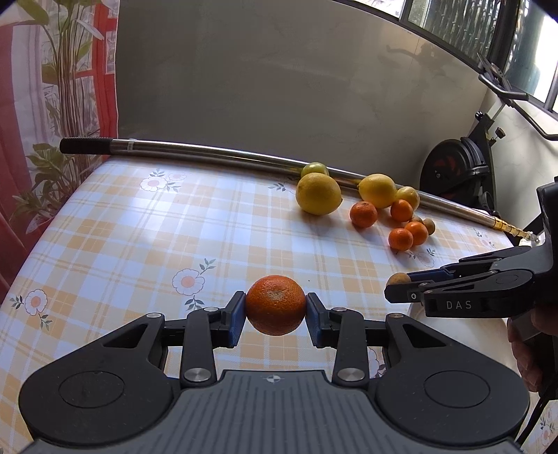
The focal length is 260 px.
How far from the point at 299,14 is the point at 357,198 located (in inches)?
43.22

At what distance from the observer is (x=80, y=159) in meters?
0.590

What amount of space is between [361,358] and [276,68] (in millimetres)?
1346

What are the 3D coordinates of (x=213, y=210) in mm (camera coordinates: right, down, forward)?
(-76, -32, 322)

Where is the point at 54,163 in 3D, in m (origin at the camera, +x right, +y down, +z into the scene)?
(-0.592, -0.195, 0.498)

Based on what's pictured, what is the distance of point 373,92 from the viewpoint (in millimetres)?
1164

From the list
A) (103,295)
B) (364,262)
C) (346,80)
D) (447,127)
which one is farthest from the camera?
(447,127)

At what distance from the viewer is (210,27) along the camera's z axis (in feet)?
3.071

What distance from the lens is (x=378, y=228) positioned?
1.203 feet

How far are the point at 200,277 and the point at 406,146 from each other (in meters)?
1.534

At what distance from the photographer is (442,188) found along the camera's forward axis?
116.3cm

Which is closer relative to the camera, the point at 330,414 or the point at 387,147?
the point at 330,414

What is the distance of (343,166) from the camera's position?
1482 mm

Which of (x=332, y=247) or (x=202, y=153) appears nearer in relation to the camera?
(x=332, y=247)

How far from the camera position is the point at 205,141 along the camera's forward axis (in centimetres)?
136.9

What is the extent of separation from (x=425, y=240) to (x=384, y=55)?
119.7 cm

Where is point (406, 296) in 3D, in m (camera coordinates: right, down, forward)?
(0.116, 0.053, 0.202)

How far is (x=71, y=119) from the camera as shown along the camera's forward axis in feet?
1.655

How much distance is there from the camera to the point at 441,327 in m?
0.246

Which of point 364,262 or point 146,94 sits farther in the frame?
point 146,94

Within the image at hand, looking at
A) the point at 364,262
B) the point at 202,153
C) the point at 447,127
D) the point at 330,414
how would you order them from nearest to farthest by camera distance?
the point at 330,414
the point at 364,262
the point at 202,153
the point at 447,127

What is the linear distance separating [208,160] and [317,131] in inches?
43.18

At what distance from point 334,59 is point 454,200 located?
3.039 ft
